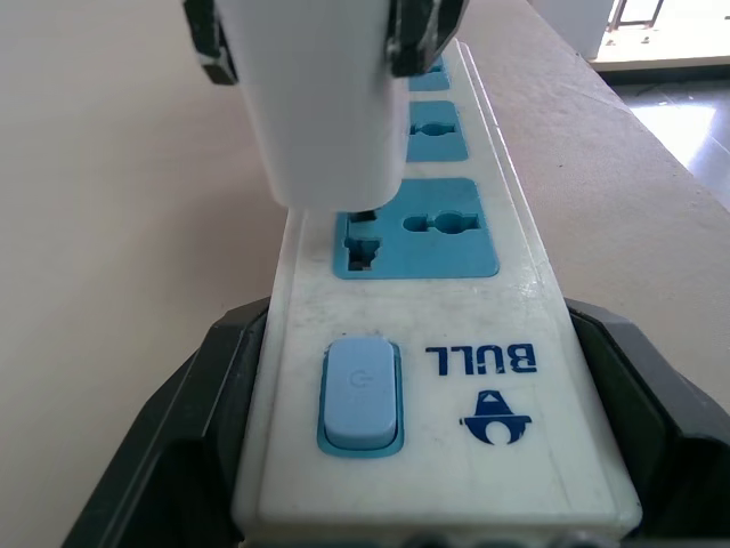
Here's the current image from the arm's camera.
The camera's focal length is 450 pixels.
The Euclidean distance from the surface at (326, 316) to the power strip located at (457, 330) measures 24 millimetres.
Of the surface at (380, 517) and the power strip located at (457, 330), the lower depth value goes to the surface at (380, 517).
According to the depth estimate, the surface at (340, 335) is 83 millimetres from the camera.
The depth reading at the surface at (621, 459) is 66 millimetres.
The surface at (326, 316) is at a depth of 86 millimetres.
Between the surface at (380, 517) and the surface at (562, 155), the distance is 163 millimetres.
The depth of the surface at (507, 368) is 77 millimetres.
